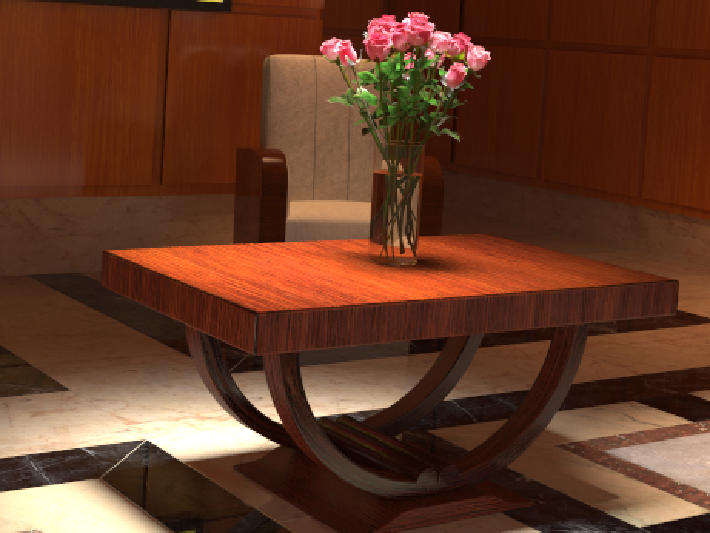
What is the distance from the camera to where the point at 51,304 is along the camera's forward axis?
5.12m

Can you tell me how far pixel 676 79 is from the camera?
275 inches

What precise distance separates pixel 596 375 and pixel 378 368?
0.73 m

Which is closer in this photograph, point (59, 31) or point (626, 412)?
point (626, 412)

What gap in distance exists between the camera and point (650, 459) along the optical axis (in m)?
3.67

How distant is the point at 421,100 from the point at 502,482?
957 millimetres

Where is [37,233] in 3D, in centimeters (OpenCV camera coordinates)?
(-131, -14, 564)

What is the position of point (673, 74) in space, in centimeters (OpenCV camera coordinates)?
(165, -99, 699)

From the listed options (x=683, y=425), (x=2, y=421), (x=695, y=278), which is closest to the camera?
(x=2, y=421)

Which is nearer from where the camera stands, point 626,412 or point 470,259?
point 470,259

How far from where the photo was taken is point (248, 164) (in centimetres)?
541

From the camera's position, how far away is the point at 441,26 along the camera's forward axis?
8.57 meters

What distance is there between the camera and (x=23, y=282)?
5484mm

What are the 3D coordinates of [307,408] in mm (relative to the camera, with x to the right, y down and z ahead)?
(-100, 295, 2899)

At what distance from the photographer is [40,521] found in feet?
9.76

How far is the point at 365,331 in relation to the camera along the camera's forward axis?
2.77m

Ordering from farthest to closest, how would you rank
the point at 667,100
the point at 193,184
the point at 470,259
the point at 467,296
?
the point at 667,100
the point at 193,184
the point at 470,259
the point at 467,296

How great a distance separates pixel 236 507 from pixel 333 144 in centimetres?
272

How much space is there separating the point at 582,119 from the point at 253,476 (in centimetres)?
470

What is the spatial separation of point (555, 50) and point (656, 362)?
3.33 m

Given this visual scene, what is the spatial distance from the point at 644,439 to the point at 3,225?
2879 millimetres

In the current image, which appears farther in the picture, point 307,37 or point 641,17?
point 641,17

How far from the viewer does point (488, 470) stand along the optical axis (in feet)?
10.6
